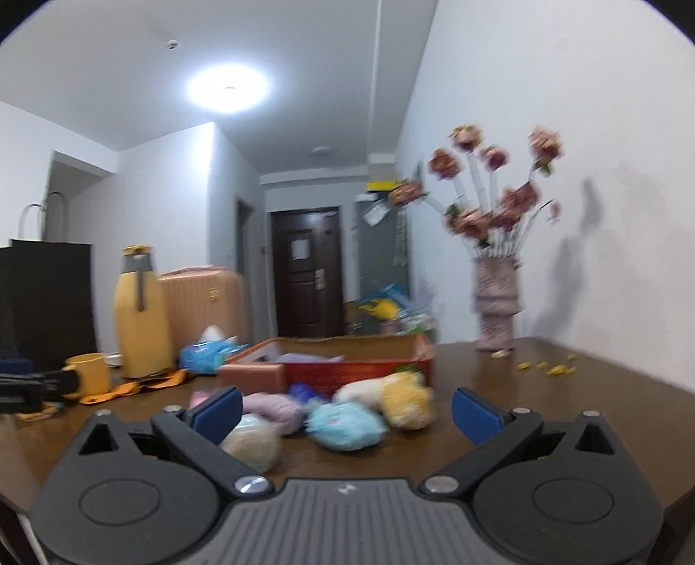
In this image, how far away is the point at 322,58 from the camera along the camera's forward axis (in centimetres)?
200.6

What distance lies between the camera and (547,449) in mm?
73

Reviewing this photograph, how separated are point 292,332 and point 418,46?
175.70 inches

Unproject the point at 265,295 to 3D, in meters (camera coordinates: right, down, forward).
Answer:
(-1.325, -0.293, 5.016)

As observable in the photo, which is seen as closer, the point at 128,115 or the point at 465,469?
the point at 465,469

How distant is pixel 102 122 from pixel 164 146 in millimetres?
850

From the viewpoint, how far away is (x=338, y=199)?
5.068 m

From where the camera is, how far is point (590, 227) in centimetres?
60.6

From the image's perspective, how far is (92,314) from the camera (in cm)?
59.5

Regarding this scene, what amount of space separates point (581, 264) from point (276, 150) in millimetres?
4124

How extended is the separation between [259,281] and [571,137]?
4.574 metres

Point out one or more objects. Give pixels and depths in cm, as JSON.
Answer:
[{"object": "blue plush", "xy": [344, 427], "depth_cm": 34.7}, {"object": "pale ball", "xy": [251, 441], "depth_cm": 30.1}, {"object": "yellow plush", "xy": [408, 399], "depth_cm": 38.6}]

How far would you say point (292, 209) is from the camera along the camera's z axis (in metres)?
5.074

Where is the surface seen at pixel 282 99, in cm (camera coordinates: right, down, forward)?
(-64.7, -210.9, 262.6)

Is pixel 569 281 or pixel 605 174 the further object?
pixel 569 281

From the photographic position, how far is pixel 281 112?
9.444 ft

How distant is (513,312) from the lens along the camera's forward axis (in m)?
0.756

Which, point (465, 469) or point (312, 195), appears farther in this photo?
point (312, 195)
